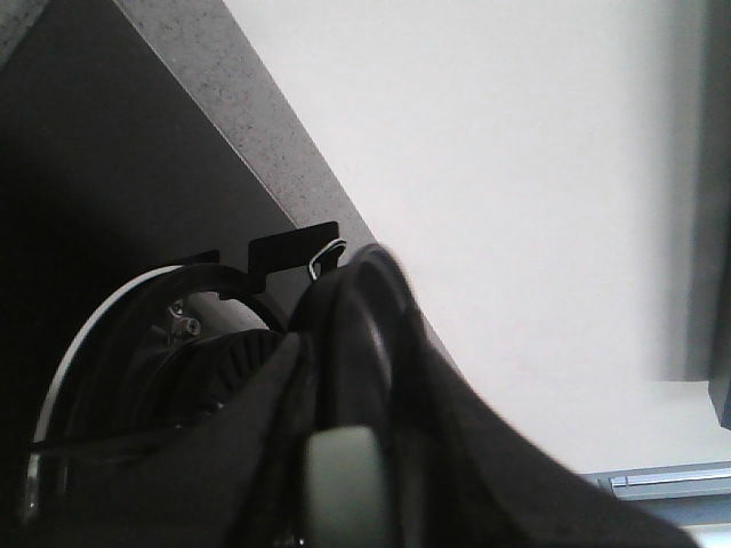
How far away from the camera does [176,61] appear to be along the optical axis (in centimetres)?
30.8

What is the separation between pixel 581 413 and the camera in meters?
0.87

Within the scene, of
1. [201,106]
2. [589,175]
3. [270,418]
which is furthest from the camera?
[589,175]

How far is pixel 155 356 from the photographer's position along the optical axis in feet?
0.71

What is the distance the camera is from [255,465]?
2.74 inches

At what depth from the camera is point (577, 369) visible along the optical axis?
2.473 ft

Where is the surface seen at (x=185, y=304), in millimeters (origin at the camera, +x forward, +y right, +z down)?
(248, -80, 24)

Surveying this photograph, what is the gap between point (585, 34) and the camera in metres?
0.37

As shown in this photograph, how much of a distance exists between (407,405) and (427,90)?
33.9 centimetres

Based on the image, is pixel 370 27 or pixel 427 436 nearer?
pixel 427 436

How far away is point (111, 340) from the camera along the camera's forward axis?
0.650 feet

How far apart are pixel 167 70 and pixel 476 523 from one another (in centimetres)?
28.9

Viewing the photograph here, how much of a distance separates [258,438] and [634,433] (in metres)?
1.00

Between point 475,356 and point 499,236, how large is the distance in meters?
0.26

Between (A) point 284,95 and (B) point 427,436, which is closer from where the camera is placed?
(B) point 427,436

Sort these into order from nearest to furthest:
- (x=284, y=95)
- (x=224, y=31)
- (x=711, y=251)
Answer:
1. (x=224, y=31)
2. (x=284, y=95)
3. (x=711, y=251)

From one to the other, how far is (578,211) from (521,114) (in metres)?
0.13

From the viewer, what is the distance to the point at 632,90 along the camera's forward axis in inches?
15.68

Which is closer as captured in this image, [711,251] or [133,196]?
[133,196]

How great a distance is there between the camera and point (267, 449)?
77 millimetres

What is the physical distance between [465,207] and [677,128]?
0.570 feet

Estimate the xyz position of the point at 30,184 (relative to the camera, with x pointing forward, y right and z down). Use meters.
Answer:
(0.201, -0.119, -0.023)

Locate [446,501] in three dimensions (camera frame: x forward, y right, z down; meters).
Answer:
(0.074, 0.011, 0.033)
